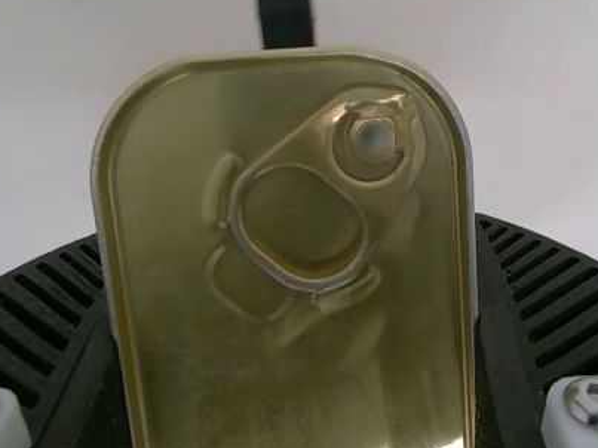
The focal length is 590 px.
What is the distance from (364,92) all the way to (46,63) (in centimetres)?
16.5

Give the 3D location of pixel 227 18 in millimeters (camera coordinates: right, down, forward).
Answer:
(-25, -72, 205)

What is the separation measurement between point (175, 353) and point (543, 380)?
5.1 cm

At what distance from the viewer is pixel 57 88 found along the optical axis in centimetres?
21.0

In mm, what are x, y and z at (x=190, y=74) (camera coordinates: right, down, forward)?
(-15, -21, 82)

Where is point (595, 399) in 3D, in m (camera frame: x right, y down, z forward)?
(0.033, 0.019, 0.062)

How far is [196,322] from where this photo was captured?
88 millimetres

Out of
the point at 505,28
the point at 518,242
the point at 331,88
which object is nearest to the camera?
the point at 331,88

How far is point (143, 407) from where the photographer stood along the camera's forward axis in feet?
0.294

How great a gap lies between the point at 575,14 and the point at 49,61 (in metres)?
0.188

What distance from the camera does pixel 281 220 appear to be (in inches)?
3.35

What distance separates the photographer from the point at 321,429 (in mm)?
89

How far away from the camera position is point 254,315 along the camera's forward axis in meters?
0.087

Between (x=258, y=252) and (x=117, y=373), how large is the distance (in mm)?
26

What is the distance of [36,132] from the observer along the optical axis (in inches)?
8.34

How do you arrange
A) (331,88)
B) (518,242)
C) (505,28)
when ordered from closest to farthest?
(331,88) → (518,242) → (505,28)

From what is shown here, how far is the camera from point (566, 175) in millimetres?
204

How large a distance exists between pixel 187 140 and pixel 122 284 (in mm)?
23

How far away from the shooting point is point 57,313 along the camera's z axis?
9.2cm

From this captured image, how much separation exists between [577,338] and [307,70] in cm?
5.3

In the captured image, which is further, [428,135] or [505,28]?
[505,28]

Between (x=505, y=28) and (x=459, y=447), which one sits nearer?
(x=459, y=447)
